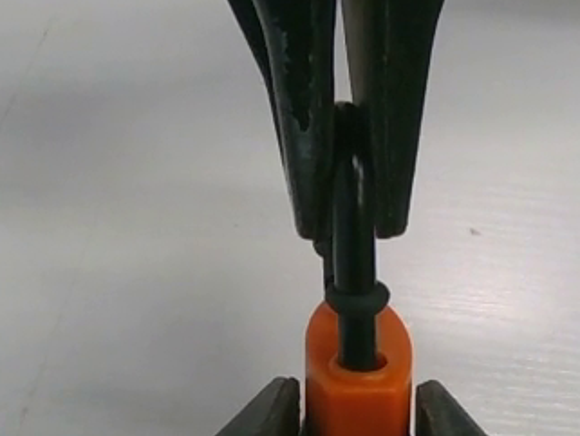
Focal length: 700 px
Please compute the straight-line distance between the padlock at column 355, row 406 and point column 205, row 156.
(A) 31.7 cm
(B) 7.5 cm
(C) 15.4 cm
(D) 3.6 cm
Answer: C
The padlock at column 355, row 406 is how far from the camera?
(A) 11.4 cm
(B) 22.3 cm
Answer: A
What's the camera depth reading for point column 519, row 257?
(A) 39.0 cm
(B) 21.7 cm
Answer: B
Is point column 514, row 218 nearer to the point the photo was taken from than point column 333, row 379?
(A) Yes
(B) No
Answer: B
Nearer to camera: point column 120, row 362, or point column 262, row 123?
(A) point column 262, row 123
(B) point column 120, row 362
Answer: B
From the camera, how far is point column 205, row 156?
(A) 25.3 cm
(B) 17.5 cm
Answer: A
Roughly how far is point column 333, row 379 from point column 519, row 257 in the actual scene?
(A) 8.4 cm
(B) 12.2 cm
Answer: B
